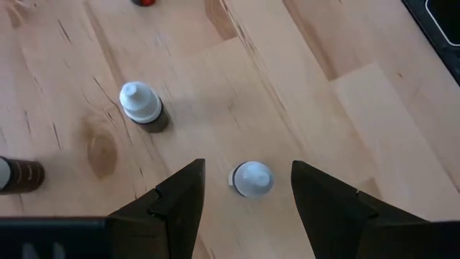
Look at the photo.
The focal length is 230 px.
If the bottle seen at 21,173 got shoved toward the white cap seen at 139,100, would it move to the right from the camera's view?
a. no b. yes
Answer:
b
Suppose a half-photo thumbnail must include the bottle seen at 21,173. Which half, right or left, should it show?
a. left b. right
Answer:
a
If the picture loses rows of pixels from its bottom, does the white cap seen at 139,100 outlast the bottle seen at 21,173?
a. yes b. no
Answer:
a
